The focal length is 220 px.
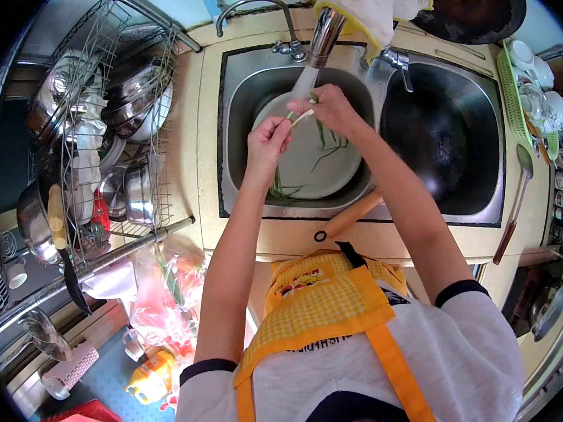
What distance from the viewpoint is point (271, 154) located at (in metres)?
0.326

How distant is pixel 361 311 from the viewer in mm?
186

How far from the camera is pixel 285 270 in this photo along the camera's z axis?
41.9 centimetres

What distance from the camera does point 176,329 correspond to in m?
0.462

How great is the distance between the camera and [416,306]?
17.6 centimetres

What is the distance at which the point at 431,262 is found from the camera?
0.796 feet

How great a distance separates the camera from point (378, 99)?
40.4 centimetres

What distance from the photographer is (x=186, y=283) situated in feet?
1.639

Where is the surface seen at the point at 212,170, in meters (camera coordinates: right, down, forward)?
(-0.165, -0.096, 0.494)

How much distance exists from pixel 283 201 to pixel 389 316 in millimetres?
343

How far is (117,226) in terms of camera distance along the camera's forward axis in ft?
1.504

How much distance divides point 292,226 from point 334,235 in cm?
9.5

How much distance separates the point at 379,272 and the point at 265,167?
0.272 m

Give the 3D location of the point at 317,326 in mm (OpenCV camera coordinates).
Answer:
(34, 113, 189)

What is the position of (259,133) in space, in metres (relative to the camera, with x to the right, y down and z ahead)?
(-0.036, -0.122, 0.327)
